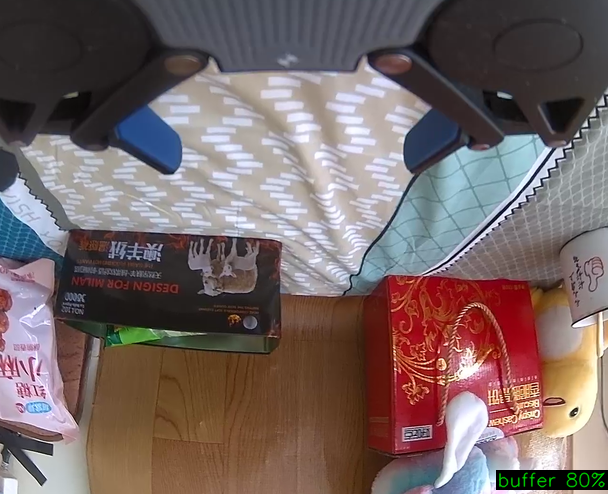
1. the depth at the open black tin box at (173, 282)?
269 mm
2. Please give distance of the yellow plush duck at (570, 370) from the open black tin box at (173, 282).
454 mm
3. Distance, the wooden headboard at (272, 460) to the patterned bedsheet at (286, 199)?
315 mm
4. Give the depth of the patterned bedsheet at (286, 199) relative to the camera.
238 mm
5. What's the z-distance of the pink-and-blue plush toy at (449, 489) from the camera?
253 mm
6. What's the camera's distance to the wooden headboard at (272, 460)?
366 mm
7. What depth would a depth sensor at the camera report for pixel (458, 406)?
274 mm
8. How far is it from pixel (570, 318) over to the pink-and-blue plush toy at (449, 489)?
266 mm
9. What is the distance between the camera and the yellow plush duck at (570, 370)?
325 mm
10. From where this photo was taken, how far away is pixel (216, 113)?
169 mm
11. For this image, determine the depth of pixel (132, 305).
256 mm
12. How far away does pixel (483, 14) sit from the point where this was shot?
43 mm
